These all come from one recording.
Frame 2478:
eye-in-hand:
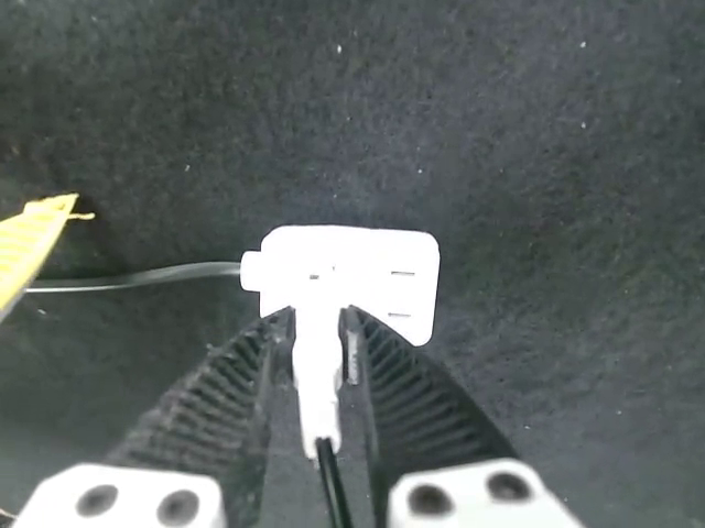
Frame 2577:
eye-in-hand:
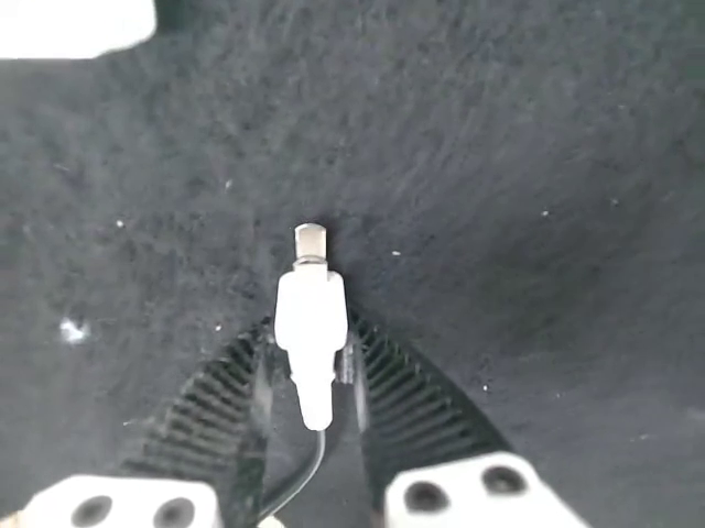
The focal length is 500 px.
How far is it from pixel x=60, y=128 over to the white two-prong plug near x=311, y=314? 0.062 m
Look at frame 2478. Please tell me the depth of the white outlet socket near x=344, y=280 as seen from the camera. 0.145 m
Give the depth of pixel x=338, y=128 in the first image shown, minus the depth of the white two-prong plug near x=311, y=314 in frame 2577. 0.024 m
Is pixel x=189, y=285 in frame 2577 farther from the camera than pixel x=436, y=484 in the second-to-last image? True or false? True
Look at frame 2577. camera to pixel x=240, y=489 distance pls 0.082 m
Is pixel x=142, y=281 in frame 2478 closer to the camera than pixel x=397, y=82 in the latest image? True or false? False
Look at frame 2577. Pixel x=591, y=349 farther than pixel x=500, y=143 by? 0.022 m
